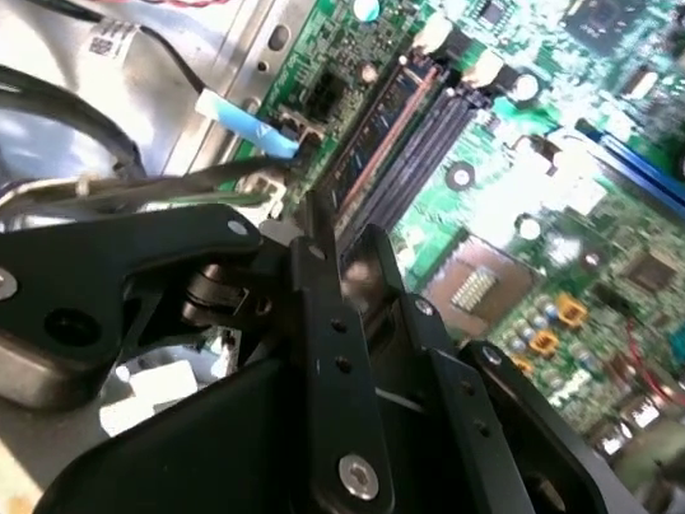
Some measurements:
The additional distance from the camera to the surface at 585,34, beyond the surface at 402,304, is 6.0 cm.
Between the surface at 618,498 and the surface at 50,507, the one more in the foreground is the surface at 50,507.
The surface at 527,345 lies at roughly 24.3 cm from the camera.
